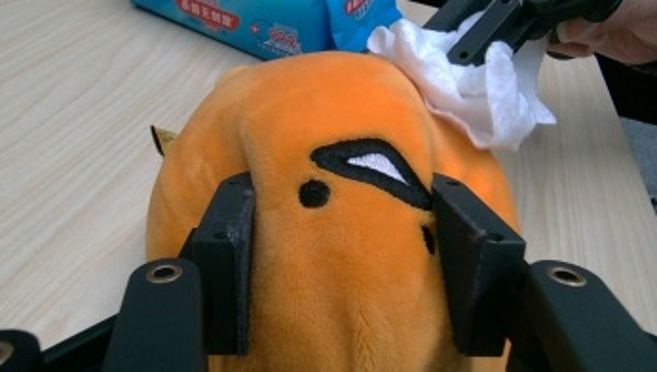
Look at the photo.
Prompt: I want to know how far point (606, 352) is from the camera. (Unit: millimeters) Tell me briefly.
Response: The camera is 54 mm from point (606, 352).

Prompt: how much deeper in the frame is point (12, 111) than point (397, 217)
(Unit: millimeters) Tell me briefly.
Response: Point (12, 111) sits 144 mm further back.

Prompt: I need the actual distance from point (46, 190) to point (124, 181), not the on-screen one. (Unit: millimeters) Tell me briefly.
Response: 36 mm or so.

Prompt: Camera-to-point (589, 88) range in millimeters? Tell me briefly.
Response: Estimated at 361 mm.

